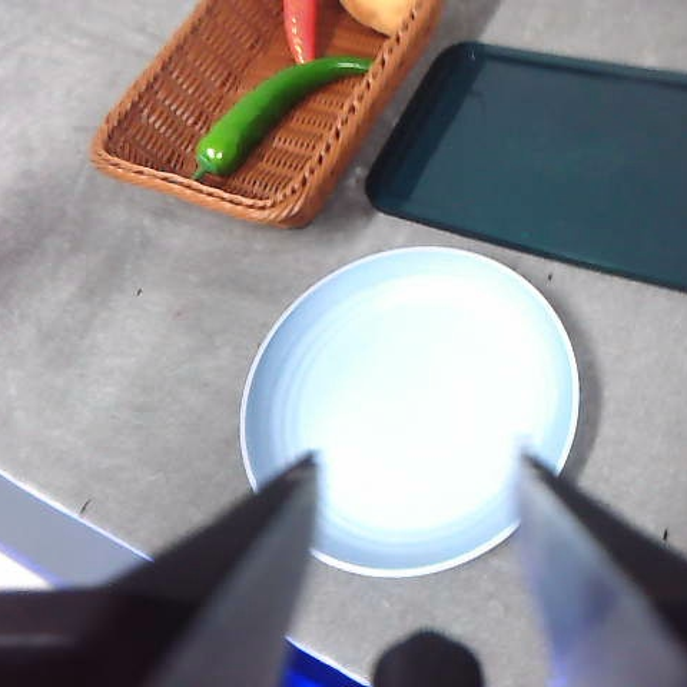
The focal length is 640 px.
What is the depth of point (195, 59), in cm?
51.2
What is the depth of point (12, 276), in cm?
52.0
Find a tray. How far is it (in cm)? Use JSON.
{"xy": [646, 175], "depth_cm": 41.7}
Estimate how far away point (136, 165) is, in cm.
49.2
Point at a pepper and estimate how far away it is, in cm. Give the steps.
Pixel: (242, 128)
Endpoints: (197, 164), (342, 56)
Size in pixels = √((342 - 197)² + (164 - 56)²) = 181 px
True size ≈ 14.2 cm
Depth = focal length × true size / size in pixels = 640 × 14.2 / 181 = 50.2 cm
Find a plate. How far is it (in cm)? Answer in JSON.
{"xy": [421, 368], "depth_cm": 40.0}
